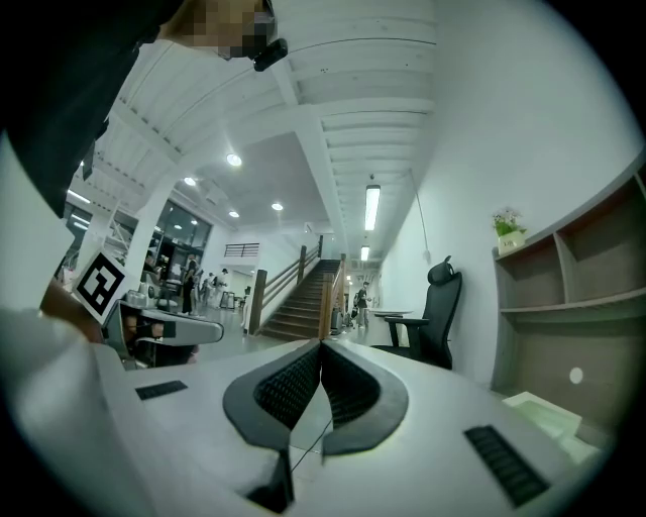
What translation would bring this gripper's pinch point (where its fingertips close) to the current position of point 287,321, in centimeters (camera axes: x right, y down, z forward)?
(-73.5, 120.7, 289.7)

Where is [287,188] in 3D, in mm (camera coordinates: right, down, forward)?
(-688, -1405, 2735)

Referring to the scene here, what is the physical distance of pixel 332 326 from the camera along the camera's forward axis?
3.251 m

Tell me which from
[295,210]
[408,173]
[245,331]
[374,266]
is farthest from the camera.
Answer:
[374,266]

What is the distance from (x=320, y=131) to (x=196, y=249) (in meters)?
4.770

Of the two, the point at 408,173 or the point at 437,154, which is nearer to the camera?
the point at 437,154

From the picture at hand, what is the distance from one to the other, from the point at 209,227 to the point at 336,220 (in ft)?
13.523

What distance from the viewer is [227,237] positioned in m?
4.468

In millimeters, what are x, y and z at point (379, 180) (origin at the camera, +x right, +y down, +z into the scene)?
(915, -1318, 2230)

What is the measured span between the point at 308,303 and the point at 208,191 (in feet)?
11.290

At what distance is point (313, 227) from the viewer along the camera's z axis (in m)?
4.055

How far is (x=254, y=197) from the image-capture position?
3.004 meters

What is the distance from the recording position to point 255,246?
427.3 centimetres

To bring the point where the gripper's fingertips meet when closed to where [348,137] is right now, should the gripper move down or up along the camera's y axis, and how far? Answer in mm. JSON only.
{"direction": "up", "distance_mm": 1598}

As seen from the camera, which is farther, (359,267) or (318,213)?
(359,267)

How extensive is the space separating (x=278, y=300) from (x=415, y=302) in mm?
2920

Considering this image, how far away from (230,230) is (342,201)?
383.3 cm

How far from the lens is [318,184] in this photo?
2158 millimetres

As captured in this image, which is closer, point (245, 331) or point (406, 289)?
point (406, 289)

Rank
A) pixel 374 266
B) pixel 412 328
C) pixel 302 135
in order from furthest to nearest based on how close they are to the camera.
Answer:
pixel 374 266 → pixel 302 135 → pixel 412 328

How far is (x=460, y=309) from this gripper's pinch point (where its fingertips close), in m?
1.222

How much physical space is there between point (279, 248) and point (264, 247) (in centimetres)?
52.7

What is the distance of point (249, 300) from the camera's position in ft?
9.639

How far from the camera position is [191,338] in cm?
13.3

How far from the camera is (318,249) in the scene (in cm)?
479.9

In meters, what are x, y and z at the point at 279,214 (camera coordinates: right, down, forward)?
(-1.070, -1.138, 3.560)

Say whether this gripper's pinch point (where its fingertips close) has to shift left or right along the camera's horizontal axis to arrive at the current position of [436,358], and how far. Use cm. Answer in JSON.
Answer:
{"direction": "right", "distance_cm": 69.7}
